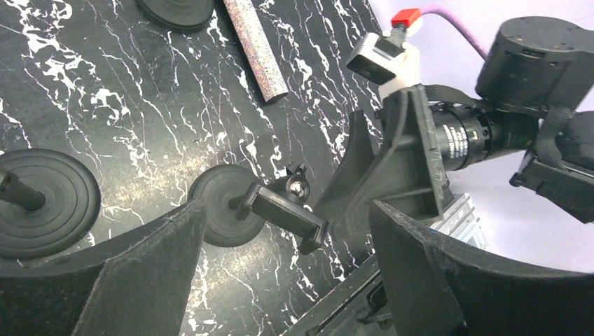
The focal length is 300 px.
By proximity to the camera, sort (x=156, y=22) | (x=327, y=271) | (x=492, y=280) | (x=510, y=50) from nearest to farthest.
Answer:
(x=492, y=280), (x=510, y=50), (x=156, y=22), (x=327, y=271)

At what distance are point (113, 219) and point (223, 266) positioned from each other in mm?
144

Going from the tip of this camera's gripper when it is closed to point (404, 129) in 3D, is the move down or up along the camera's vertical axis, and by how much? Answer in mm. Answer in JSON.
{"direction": "up", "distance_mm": 49}

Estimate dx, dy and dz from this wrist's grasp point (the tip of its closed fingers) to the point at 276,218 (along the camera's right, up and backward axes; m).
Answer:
(-0.010, -0.021, -0.100)

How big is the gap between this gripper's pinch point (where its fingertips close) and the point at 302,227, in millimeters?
106

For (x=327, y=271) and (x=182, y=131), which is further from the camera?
(x=327, y=271)

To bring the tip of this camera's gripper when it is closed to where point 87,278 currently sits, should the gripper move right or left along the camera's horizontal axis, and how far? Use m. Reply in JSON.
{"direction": "left", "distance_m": 0.041}

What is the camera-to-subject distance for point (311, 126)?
1.707 ft

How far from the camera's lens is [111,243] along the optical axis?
90mm

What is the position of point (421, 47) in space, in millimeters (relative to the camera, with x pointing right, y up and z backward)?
(281, 267, -652)

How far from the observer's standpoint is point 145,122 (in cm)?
38.4

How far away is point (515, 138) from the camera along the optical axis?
264mm

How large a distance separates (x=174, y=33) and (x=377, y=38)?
0.990ft

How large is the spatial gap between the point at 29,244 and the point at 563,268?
2.935ft

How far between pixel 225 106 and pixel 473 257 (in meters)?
0.412

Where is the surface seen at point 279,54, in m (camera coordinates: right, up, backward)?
(-0.020, 0.197, -0.513)

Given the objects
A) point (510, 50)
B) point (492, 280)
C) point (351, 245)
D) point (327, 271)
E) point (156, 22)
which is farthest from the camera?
point (351, 245)

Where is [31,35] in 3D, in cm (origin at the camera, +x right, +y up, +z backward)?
(-29.4, 15.4, -33.9)

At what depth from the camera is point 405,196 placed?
229 mm

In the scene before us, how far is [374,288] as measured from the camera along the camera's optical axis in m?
0.527

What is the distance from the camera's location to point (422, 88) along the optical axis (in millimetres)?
219

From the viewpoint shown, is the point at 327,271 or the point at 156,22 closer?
the point at 156,22

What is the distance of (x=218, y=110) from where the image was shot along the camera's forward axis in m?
0.438

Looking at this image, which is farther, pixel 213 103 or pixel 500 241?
pixel 500 241

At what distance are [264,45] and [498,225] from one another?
648mm

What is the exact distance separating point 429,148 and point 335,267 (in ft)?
1.059

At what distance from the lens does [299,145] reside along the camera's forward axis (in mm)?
500
